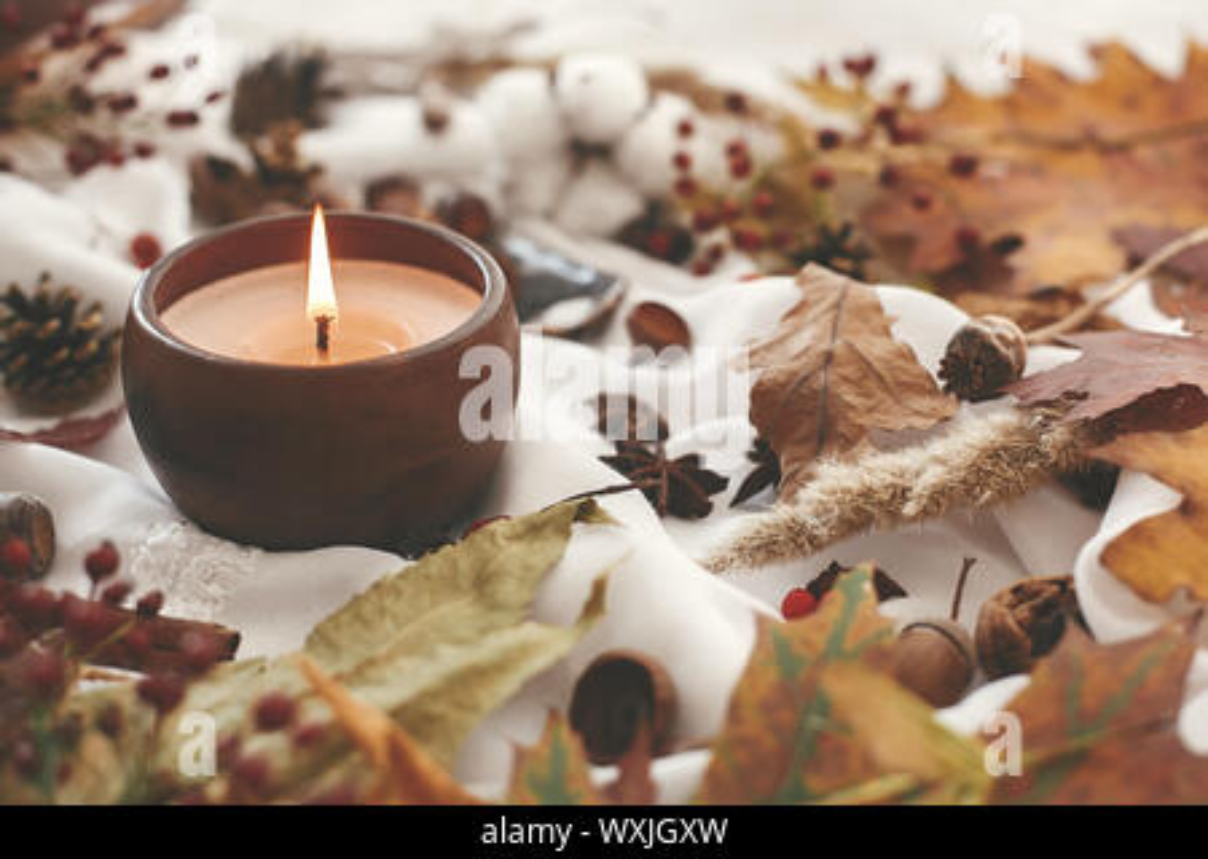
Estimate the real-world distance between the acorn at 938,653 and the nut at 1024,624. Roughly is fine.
Approximately 2 cm
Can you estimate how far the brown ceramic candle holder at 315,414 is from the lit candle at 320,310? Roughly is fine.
Approximately 4 cm
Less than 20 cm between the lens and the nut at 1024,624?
No
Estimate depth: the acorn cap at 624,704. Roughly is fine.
Approximately 41 cm
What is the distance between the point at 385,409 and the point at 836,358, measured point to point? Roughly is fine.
Approximately 11 cm
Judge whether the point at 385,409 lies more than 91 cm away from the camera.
No
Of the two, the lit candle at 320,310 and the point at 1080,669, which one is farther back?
The lit candle at 320,310
